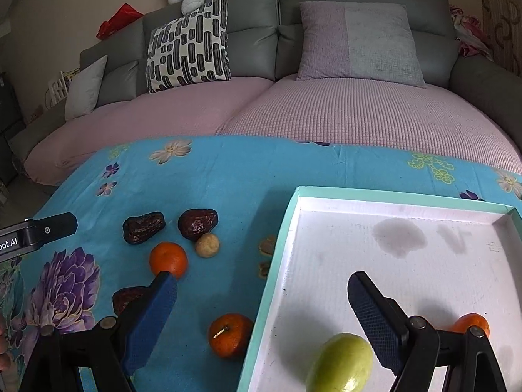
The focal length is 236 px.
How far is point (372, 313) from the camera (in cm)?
8.2
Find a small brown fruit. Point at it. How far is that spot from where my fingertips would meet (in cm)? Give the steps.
Where the fingertips would meet: pixel (262, 274), depth ≈ 12.9 cm
Small brown fruit: pixel (207, 245), depth ≈ 22.0 cm
Forward = object depth - fingertip depth = 22.0 - 12.9 = 9.1 cm
Right of the fingertips ≈ -5.2 cm
Down from the fingertips ≈ -0.2 cm
Straight-line distance = sqrt(forward^2 + right^2 + down^2) = sqrt(9.1^2 + (-5.2)^2 + (-0.2)^2) = 10.5 cm
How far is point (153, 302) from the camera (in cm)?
8.5
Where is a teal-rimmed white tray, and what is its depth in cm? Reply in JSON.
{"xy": [281, 237], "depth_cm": 19.3}
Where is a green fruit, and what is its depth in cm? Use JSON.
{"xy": [340, 369], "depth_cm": 10.4}
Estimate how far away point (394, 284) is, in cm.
16.9
